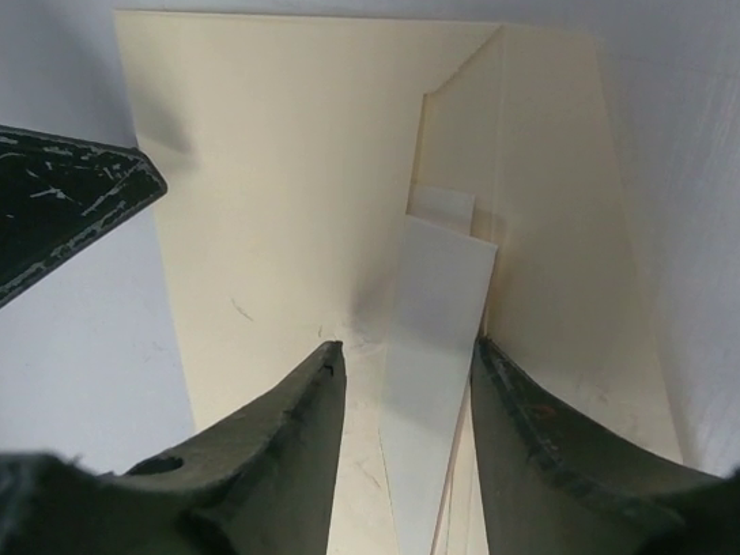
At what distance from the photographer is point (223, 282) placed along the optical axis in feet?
0.599

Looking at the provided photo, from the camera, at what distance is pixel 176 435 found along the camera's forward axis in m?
0.236

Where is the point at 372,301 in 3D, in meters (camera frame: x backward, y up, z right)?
(-0.157, -0.006, 0.001)

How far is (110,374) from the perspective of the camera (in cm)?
23.9

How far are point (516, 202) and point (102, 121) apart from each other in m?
0.128

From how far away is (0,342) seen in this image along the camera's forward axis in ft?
0.887

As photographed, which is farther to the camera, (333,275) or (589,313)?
(333,275)

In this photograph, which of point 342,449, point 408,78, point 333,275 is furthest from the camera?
point 342,449

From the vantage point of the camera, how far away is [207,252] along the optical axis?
0.181 metres

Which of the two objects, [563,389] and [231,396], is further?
[231,396]

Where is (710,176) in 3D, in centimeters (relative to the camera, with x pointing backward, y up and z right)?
(-10.6, 1.9, 6.5)

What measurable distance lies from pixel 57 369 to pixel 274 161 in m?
0.166

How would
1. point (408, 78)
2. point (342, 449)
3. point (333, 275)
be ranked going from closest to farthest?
point (408, 78) < point (333, 275) < point (342, 449)

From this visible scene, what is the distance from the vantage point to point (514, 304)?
0.448ft

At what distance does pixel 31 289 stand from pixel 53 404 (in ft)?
0.209

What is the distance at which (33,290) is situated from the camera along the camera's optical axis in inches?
9.39

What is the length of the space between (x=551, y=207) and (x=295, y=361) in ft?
0.310

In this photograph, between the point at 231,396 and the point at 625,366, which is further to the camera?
the point at 231,396

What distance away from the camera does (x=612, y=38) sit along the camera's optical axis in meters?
0.105

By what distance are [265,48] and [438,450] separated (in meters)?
0.117

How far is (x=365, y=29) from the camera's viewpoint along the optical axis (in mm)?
127

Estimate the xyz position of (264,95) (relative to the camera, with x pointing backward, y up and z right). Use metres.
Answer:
(-0.147, 0.045, -0.026)

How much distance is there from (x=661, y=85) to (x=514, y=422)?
0.068 metres
